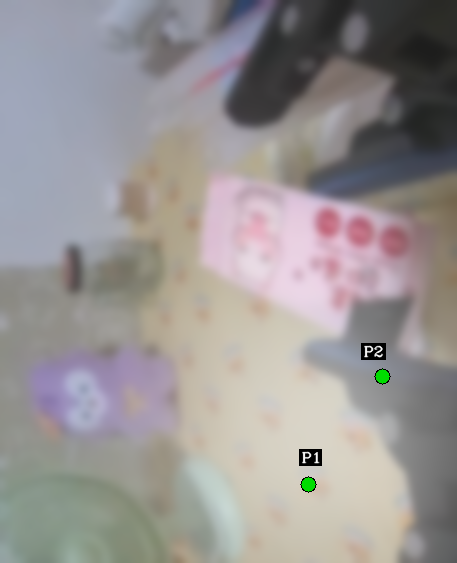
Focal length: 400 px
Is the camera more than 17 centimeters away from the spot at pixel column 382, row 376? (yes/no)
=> no
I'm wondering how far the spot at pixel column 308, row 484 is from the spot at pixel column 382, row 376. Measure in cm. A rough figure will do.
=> 33
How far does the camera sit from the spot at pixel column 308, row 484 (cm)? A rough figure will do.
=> 35
